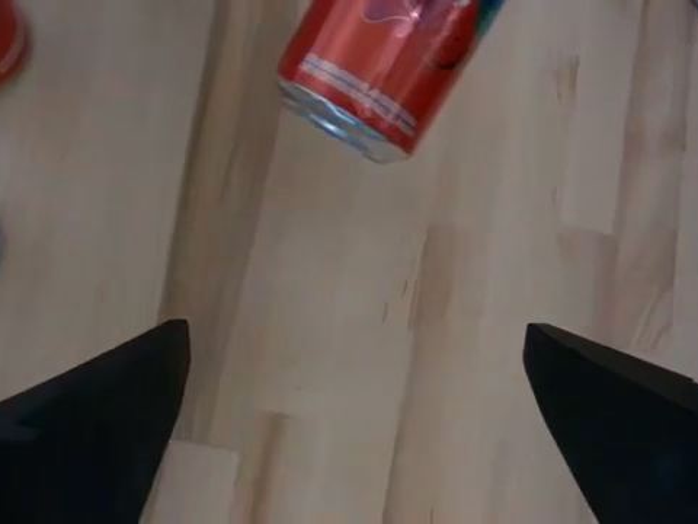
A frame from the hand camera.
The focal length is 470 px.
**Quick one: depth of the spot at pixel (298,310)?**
29.4 centimetres

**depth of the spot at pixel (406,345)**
30.4 centimetres

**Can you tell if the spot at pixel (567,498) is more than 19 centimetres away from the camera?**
Yes

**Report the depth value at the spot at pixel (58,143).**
23.6 centimetres

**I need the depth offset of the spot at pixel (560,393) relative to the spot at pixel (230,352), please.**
-18.6 centimetres

